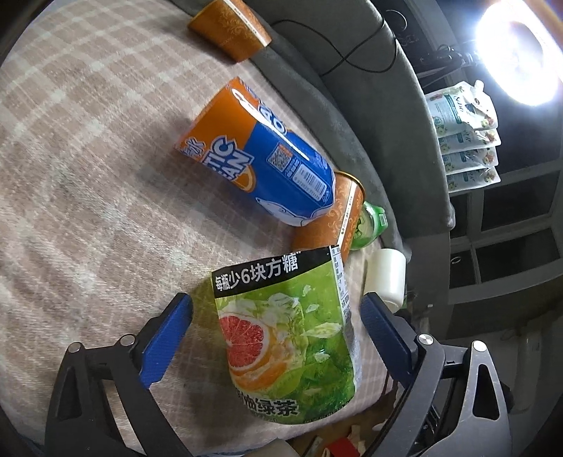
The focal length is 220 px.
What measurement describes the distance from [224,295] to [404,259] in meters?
0.336

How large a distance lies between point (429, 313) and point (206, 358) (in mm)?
1309

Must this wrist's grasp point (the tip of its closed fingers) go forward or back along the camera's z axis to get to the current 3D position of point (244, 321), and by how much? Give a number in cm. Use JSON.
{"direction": "back", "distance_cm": 3.6}

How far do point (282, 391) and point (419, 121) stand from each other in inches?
15.58

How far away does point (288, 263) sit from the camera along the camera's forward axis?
9.3 cm

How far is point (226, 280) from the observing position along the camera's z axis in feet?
0.327

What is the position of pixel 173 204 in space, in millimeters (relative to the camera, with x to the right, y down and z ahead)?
(-66, -19, 127)

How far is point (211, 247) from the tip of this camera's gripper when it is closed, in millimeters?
53

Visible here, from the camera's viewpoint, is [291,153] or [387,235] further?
[387,235]

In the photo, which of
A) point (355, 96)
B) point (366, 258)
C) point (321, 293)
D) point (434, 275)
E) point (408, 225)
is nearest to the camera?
point (321, 293)

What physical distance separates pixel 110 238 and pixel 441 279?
3.124 feet

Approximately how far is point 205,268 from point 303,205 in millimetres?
82

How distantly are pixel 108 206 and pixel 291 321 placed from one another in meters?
0.113

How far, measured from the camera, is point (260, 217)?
188 millimetres

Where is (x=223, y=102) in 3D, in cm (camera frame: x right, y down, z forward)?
(-2.9, -7.1, 9.9)

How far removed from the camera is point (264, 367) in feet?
0.289

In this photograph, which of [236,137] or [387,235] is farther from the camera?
[387,235]

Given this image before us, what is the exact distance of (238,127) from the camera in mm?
110

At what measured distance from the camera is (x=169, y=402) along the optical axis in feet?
0.296

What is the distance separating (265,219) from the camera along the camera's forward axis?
0.629ft

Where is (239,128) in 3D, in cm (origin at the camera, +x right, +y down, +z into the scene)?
(-2.2, -5.9, 11.1)

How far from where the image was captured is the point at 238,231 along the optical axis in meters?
0.166

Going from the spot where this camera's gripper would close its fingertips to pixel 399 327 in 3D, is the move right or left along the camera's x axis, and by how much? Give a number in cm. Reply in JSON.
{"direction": "right", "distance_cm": 5.3}

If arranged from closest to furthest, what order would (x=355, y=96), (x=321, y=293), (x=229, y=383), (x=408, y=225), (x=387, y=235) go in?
(x=321, y=293)
(x=229, y=383)
(x=355, y=96)
(x=387, y=235)
(x=408, y=225)

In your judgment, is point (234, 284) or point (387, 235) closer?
point (234, 284)

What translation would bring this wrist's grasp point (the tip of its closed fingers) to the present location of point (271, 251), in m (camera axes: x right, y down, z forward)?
(-0.005, -0.019, 0.059)

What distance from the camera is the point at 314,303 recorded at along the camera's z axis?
3.64 inches
